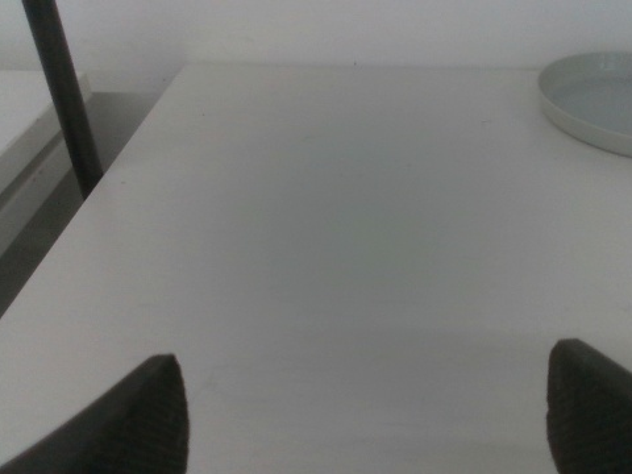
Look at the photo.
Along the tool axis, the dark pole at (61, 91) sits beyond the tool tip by 30.2 cm.
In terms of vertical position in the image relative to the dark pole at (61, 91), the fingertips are further down.
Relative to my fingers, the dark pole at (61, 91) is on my left.
